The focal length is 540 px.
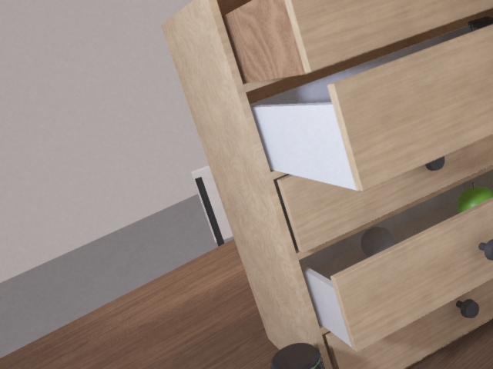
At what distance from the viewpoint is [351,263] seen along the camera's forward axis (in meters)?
0.883

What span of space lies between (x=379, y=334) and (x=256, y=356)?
341 millimetres

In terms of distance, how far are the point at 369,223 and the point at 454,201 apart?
0.337 m

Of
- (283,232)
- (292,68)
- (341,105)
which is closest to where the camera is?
(341,105)

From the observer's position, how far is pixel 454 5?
0.539 metres

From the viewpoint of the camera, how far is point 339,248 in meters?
0.920

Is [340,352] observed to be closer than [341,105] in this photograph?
No

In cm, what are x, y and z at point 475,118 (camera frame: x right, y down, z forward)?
(22.2, -6.4, 52.2)

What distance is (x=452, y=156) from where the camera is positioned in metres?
0.757

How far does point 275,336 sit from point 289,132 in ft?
1.527

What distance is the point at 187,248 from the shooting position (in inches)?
155.92

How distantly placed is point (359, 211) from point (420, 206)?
302 mm

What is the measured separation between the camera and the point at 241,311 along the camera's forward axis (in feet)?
3.681

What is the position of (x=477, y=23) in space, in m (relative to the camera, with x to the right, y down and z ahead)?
(0.309, -0.216, 0.723)

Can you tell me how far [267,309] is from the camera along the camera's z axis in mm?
910

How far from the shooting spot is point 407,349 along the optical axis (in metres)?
0.770

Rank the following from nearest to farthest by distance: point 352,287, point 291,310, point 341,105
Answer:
point 341,105 < point 352,287 < point 291,310

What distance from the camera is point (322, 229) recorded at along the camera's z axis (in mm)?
698

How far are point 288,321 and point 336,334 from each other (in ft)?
0.437

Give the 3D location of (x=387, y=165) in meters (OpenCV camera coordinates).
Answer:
(0.129, -0.017, 0.493)

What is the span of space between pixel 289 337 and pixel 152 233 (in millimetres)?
3905

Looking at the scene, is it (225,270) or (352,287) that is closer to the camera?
(352,287)
